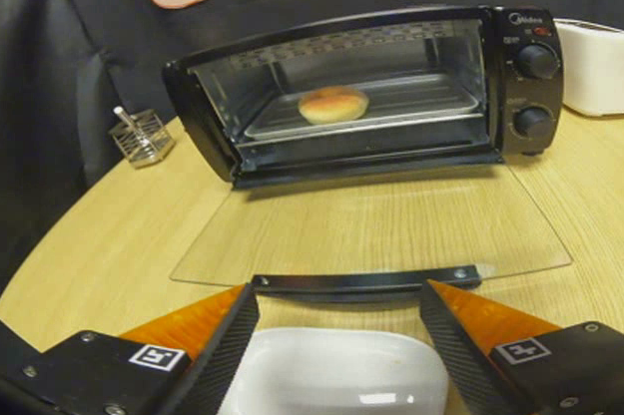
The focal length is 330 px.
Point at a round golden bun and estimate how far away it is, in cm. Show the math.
Position in the image: (333, 105)
Edges: (299, 109), (369, 99)
Apparent size = √((369 − 299)² + (109 − 99)²) = 71 px
Physical size ≈ 7.1 cm
Distance from the camera = focal length × physical size ÷ apparent size = 330 × 7.1 ÷ 71 = 33.0 cm
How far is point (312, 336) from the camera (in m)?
0.185
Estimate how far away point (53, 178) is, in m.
0.660
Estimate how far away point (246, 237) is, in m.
0.294
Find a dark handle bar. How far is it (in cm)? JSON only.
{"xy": [366, 280], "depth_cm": 20.0}
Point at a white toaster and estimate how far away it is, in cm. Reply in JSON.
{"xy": [601, 68], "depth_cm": 27.0}
